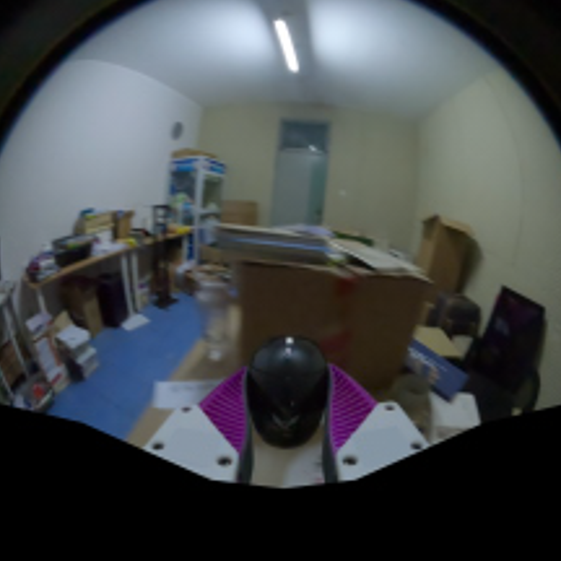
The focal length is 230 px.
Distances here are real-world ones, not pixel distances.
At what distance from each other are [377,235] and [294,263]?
3.488m

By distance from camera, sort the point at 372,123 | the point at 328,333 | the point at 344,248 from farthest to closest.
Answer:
the point at 372,123
the point at 344,248
the point at 328,333

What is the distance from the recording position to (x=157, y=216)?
222.2cm

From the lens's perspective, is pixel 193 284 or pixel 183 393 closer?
pixel 183 393

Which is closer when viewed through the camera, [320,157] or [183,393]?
[183,393]

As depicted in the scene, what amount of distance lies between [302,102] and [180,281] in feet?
11.852

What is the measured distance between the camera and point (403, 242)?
11.187 ft

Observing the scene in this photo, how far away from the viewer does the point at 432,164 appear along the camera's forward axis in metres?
2.461

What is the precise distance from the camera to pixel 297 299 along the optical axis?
433 mm

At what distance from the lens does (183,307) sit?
239.6cm

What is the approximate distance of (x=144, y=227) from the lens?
8.783ft

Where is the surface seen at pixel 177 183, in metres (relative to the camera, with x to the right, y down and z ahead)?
(-1.633, -1.549, 3.113)

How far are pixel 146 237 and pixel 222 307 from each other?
2413 mm

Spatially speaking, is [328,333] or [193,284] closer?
[328,333]

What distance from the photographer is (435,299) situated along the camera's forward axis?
6.069 ft

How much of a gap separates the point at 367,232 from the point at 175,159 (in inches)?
132.20

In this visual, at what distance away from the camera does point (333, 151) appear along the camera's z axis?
326.3 cm

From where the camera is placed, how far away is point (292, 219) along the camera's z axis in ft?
12.001

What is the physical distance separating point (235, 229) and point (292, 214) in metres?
3.334

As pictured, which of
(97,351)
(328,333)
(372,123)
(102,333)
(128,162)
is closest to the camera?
(328,333)

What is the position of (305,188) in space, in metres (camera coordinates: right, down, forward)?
(0.400, -1.510, 3.498)

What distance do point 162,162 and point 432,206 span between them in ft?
13.264

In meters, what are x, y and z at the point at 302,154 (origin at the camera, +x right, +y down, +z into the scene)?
(0.360, -2.094, 3.357)
